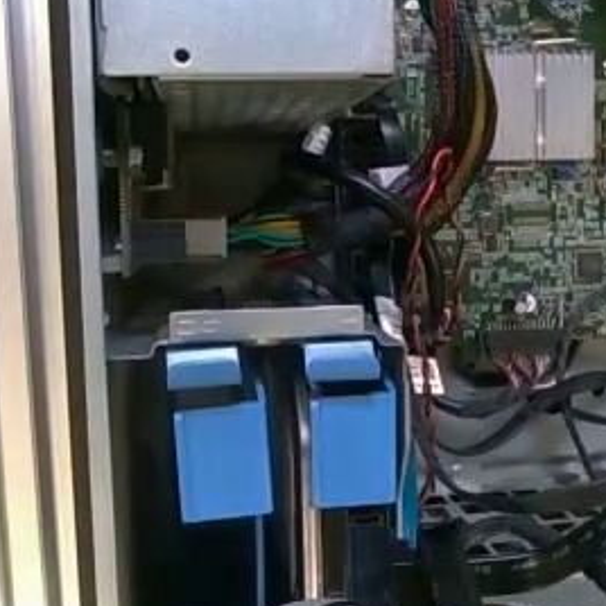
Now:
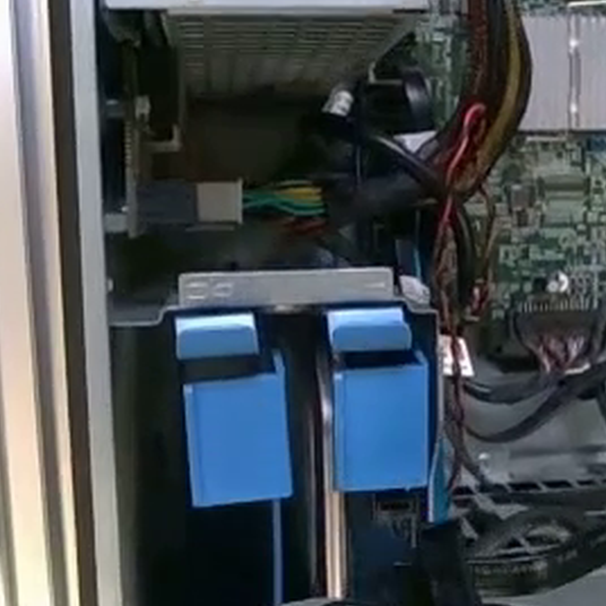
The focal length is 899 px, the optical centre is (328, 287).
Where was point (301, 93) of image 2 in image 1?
[282, 129]
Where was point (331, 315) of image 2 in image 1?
[307, 348]
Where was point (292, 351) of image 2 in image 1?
[273, 378]
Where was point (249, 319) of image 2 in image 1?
[233, 353]
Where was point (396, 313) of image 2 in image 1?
[367, 346]
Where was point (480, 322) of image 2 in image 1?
[452, 341]
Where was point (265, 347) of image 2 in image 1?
[248, 377]
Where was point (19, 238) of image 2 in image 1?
[14, 263]
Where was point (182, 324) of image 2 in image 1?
[172, 358]
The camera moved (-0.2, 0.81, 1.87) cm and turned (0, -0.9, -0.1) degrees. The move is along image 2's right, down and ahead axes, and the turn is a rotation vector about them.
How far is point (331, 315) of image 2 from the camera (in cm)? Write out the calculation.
Match in image 1: (307, 348)
Lens distortion: small
Corrected for the turn = (307, 348) rotated by (0, 0.9, 0.1) degrees = (321, 348)
Disparity in y = 348 - 315 = 33 px
Pixels from centre = 348 - 287 = 61 px
Depth = (focal length * move down - pixels from centre * move ahead) / disparity = (899 * 0.81 - 61 * 1.87) / 33 = (728.19 - 114.07) / 33 = 614.12 / 33 = 18.6 cm
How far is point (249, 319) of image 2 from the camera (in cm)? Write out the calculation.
Match in image 1: (233, 353)
Lens distortion: small
Corrected for the turn = (233, 353) rotated by (0, 0.9, 0.1) degrees = (247, 353)
Disparity in y = 353 - 319 = 34 px
Pixels from centre = 353 - 287 = 66 px
Depth = (focal length * move down - pixels from centre * move ahead) / disparity = (899 * 0.81 - 66 * 1.87) / 34 = (728.19 - 123.42) / 34 = 604.77 / 34 = 17.8 cm
